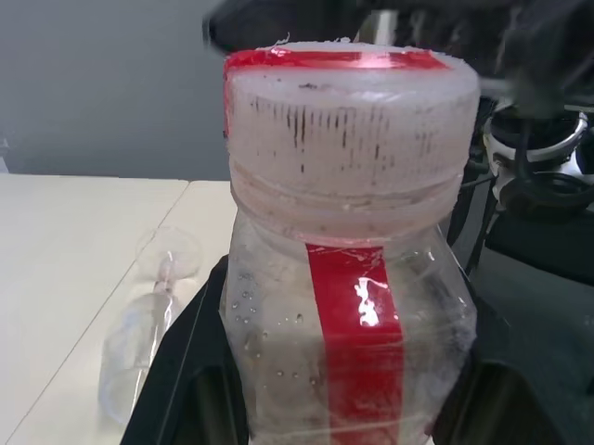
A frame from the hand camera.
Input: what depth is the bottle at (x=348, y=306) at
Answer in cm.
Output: It's 6 cm away.
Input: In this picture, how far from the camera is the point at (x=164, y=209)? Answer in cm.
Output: The point at (x=164, y=209) sits about 52 cm away.
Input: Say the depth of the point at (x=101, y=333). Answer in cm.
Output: Estimated at 33 cm.
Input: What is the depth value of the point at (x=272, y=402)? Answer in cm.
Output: 6 cm from the camera.
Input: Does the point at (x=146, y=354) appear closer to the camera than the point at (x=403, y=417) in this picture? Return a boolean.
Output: False
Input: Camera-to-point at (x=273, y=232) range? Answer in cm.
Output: It's about 6 cm away.
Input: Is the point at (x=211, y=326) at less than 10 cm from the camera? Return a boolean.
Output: True
